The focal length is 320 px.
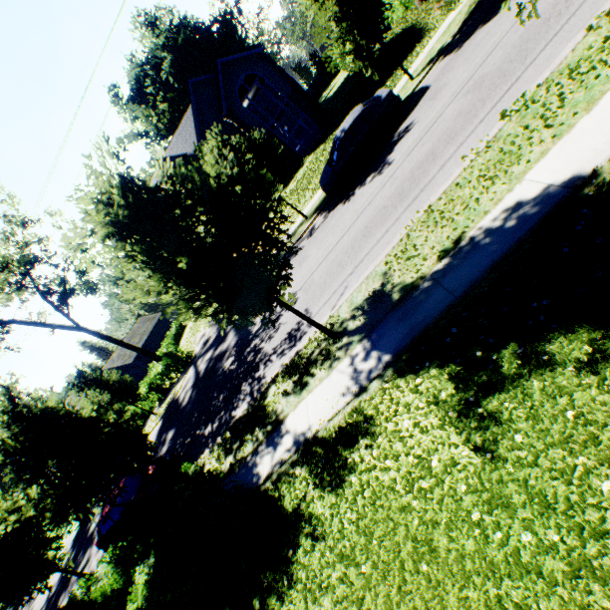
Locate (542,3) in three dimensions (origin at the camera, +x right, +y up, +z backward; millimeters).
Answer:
(6455, 8188, -8798)

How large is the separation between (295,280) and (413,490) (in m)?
10.4

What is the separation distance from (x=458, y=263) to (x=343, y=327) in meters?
3.17

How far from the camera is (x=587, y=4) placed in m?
7.11

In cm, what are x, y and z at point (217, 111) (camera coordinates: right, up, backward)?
(-810, 1792, -2958)

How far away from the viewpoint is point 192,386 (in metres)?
19.4

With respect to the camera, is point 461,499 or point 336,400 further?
point 336,400

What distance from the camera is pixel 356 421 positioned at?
5.82 m

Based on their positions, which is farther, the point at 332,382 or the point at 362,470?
the point at 332,382

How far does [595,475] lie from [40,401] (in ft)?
38.4

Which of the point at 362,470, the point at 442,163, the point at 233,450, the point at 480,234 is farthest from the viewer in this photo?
the point at 233,450

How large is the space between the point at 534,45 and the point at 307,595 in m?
12.4

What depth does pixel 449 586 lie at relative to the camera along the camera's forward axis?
3.15 m

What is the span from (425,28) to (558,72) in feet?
53.8

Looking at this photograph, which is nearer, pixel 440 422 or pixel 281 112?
pixel 440 422

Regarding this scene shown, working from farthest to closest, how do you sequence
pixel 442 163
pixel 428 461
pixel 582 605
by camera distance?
pixel 442 163 > pixel 428 461 > pixel 582 605

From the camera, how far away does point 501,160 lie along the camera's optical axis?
645 centimetres

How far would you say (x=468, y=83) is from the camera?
32.7ft

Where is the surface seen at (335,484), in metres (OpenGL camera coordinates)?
(0.51, -3.05, -5.38)

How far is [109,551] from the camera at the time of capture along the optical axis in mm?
8168

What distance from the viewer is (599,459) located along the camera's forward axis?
9.13ft

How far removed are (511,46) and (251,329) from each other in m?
13.4

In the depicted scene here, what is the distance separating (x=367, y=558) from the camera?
407 centimetres
